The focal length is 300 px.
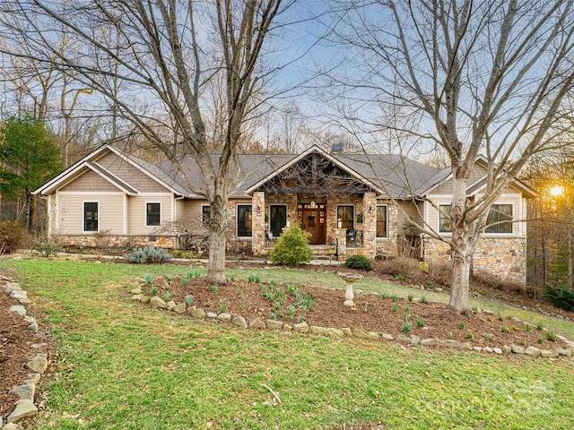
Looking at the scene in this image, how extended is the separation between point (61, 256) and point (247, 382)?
1081 centimetres

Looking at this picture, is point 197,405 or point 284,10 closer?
point 197,405

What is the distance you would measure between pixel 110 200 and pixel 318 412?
48.5 feet

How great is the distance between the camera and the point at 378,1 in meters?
4.99

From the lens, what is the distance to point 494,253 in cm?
1431

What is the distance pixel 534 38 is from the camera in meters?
4.59

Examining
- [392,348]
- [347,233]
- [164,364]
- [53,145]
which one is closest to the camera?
[164,364]

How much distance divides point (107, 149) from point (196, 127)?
10652mm

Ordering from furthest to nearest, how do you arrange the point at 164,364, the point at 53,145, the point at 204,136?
the point at 53,145 → the point at 204,136 → the point at 164,364

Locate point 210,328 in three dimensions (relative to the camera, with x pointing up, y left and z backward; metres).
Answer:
(-1.67, 1.13, -4.44)

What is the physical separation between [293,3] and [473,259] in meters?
14.2

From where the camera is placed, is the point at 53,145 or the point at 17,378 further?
the point at 53,145

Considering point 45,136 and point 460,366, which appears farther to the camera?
point 45,136

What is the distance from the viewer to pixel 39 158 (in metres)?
17.4

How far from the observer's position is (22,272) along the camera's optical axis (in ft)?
22.6

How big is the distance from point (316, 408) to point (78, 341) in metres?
3.01

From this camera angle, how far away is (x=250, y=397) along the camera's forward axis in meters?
2.96

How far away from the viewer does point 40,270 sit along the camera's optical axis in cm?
715

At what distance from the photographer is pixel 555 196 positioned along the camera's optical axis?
49.0ft

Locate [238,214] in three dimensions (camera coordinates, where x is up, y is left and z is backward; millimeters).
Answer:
(23, 2557, -15750)

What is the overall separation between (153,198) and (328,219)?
8866 millimetres

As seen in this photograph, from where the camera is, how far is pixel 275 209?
51.9ft

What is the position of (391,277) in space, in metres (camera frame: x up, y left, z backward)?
(-2.34, -3.92, -11.30)
